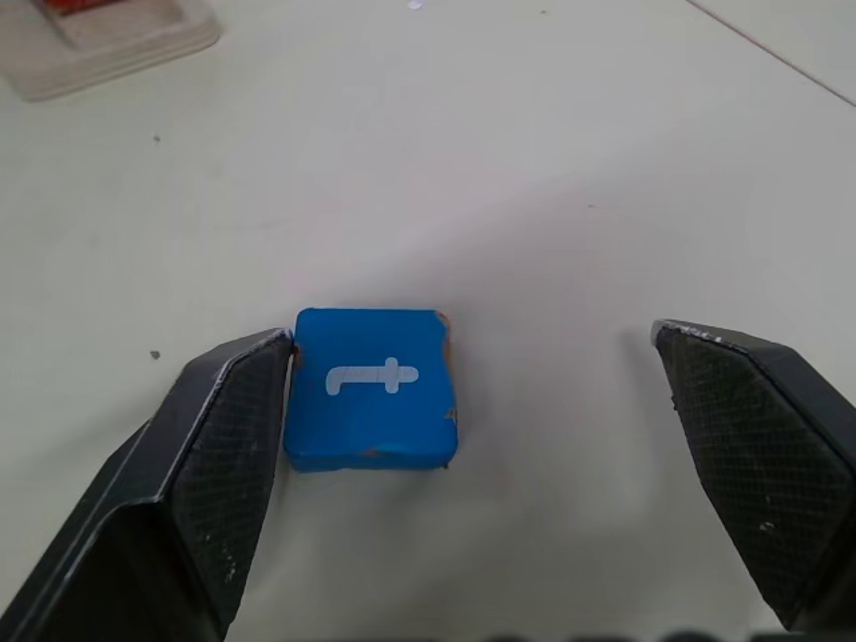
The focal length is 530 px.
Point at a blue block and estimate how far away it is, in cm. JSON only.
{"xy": [371, 389], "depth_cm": 9.7}
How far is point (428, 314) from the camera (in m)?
0.106
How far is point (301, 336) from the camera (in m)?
0.102
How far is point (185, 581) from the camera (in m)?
0.061
